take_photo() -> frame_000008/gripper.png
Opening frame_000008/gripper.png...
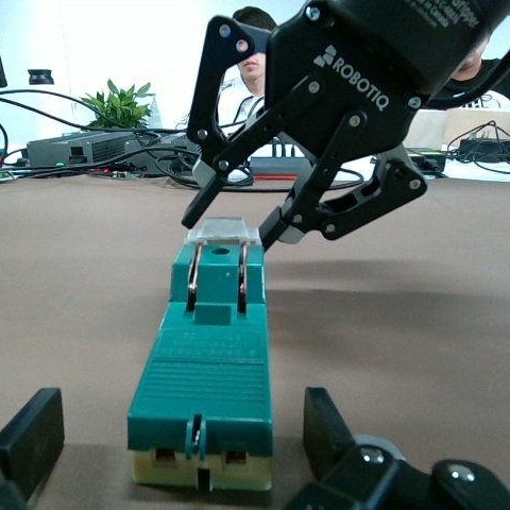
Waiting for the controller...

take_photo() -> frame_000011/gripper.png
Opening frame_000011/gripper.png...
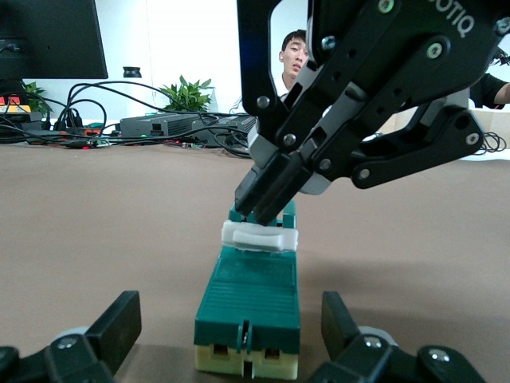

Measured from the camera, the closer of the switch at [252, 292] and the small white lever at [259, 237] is the switch.
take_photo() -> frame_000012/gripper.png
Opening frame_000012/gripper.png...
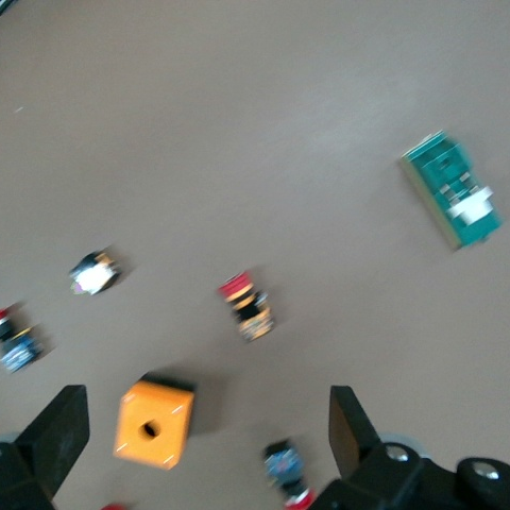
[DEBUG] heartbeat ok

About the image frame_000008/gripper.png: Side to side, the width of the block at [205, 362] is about 4.3 centimetres.
